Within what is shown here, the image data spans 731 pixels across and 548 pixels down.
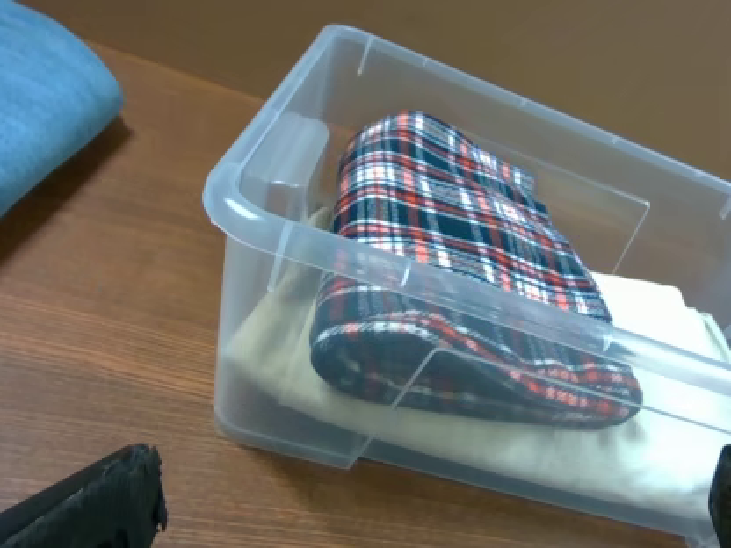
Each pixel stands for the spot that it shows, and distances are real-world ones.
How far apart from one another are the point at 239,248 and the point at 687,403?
0.198 metres

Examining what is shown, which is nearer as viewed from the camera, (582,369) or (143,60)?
(582,369)

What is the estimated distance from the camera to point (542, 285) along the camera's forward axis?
30.3 cm

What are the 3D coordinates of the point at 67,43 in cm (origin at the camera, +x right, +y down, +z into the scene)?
(-20.8, -16.4, 43.1)

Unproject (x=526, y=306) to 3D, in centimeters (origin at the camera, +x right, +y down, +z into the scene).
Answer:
(6.0, 1.2, 20.6)

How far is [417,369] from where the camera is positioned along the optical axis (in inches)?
9.57

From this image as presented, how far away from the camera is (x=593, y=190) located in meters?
0.441

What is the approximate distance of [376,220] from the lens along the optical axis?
11.62 inches

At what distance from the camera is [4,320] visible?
0.990 feet

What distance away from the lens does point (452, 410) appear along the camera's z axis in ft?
0.850

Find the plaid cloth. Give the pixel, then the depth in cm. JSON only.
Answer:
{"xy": [466, 253], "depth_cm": 29.5}

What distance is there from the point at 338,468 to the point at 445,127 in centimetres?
24.5

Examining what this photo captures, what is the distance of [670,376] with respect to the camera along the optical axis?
214mm

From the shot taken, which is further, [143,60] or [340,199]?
[143,60]

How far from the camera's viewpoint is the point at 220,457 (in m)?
0.275

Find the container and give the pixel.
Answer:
(285, 130)

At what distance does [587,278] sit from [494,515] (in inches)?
5.78

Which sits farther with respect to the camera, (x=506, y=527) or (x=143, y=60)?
(x=143, y=60)

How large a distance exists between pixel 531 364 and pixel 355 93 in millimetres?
269
